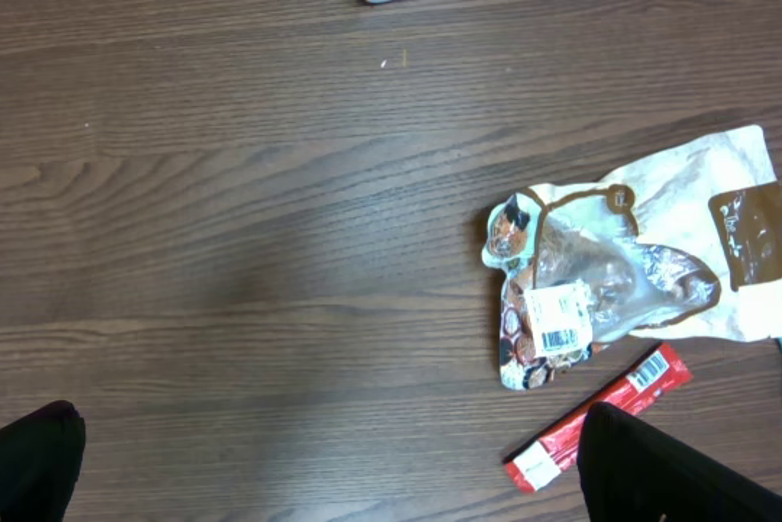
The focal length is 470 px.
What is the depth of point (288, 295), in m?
0.366
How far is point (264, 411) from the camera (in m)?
0.369
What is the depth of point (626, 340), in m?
0.367
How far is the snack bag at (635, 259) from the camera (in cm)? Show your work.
Actual size ~ 13.3 cm
Edge pixels: (617, 168), (652, 337)
Apparent size = sqrt((652 - 617)**2 + (337 - 168)**2) = 173 px
Depth = focal length * actual size / apparent size = 470 * 13.3 / 173 = 36.1 cm
